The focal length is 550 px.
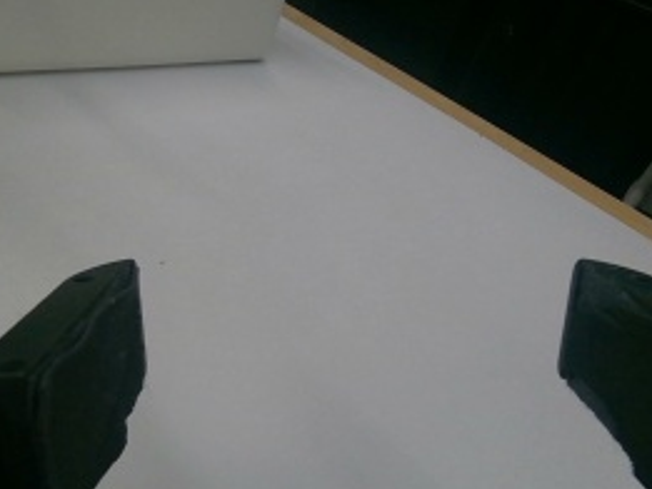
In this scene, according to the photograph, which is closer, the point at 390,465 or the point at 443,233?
the point at 390,465

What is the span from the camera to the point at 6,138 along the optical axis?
0.950 feet

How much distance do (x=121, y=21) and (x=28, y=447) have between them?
365 mm

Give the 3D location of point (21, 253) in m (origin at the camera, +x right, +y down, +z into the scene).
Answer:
(-0.132, 0.004, 0.229)

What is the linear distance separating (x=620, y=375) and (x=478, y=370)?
0.577ft

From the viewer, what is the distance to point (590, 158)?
1.870 meters

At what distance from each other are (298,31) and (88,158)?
0.357 meters

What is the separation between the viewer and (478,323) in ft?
0.922

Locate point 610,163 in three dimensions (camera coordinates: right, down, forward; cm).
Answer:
(94.5, -27.0, 184.3)

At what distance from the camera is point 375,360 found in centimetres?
23.9

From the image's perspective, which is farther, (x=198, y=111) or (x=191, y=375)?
(x=198, y=111)

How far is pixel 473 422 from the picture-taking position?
0.747 feet

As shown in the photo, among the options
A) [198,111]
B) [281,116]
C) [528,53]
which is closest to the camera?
[198,111]

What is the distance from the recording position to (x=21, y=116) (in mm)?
311

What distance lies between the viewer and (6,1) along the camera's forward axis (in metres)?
0.309

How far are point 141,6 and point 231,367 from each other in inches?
10.86

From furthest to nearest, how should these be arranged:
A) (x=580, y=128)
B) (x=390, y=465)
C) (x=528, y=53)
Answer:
(x=580, y=128)
(x=528, y=53)
(x=390, y=465)

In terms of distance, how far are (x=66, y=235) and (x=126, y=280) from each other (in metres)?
0.178

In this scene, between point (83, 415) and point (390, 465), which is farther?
point (390, 465)

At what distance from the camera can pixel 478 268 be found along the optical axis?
1.055ft

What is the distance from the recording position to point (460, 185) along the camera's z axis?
40.0 centimetres

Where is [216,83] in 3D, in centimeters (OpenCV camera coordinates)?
(-8.5, -12.5, 41.9)

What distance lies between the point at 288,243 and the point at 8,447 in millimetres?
228
